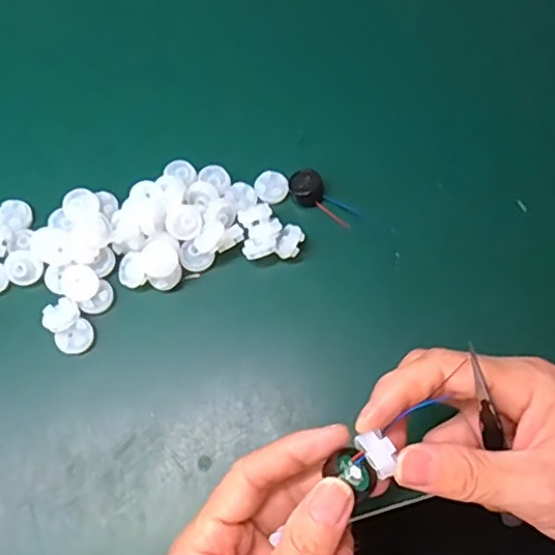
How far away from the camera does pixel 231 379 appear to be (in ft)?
1.13

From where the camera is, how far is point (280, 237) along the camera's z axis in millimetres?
365

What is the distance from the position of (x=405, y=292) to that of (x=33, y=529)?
0.804ft

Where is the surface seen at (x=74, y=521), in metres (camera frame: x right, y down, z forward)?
(-0.107, 0.128, 0.318)

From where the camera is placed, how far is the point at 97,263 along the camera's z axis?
365mm

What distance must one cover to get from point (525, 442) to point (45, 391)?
10.18 inches

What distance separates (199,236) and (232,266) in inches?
1.06

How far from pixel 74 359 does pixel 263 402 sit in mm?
114

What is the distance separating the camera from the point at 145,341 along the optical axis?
35.7 cm

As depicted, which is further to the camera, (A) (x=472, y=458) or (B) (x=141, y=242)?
(B) (x=141, y=242)

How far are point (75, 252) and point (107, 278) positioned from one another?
0.95 inches

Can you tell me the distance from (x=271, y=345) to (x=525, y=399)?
153 millimetres

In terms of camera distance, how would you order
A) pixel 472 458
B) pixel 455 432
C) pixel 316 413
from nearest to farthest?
pixel 472 458
pixel 455 432
pixel 316 413

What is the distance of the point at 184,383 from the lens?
34.5 centimetres

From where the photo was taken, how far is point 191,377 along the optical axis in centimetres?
34.6

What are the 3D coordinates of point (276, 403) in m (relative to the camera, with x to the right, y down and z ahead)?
(0.000, 0.071, 0.338)

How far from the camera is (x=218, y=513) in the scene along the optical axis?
245 millimetres

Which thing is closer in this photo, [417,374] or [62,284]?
[417,374]

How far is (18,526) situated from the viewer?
320mm

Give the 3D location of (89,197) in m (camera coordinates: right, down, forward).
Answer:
(-0.116, -0.050, 0.374)

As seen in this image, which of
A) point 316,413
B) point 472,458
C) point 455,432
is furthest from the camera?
point 316,413

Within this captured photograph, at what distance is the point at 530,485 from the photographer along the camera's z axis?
0.737 feet
